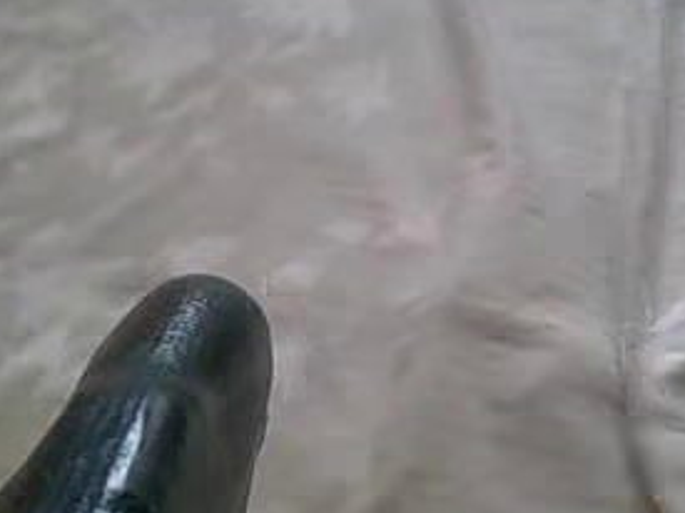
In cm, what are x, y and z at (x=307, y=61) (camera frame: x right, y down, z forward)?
(-2.1, -12.8, 66.8)

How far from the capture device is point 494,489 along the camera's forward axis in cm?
44.2

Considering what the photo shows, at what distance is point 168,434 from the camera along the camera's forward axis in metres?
0.07

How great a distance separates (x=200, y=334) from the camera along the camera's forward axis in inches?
3.67

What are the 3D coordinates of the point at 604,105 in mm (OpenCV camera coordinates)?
(166, -96, 626)

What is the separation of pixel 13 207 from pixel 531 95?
1.043 feet

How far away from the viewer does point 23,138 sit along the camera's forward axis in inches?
24.47

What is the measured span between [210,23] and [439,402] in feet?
1.13

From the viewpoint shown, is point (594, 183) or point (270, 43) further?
point (270, 43)

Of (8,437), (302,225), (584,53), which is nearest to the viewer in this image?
(8,437)

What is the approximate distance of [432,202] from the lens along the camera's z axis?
1.875 feet

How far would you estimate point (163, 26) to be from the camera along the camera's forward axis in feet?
2.28

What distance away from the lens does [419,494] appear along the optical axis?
1.454 ft

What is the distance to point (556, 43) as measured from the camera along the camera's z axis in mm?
672

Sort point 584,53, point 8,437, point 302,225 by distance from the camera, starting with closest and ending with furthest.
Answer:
point 8,437 → point 302,225 → point 584,53

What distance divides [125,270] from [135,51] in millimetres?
195

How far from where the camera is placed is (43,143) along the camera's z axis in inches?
24.33

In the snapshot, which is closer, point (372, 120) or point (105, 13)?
point (372, 120)

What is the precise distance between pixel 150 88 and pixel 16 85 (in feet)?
0.28

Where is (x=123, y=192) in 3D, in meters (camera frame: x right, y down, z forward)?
(-0.123, -0.036, 0.587)

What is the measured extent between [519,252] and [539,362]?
76 millimetres

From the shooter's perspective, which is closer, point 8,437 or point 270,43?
point 8,437

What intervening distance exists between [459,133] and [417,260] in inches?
4.31
